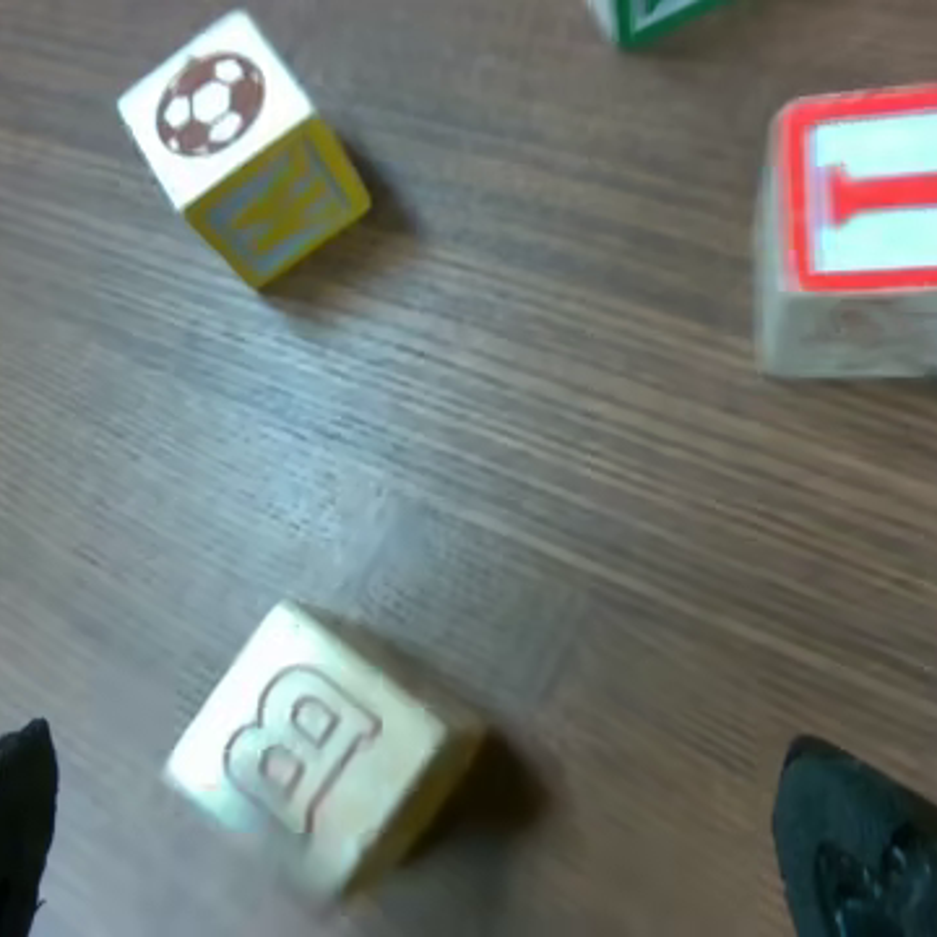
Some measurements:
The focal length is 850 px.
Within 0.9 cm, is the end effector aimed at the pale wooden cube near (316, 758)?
No
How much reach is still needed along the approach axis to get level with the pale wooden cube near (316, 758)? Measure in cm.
1.7 cm
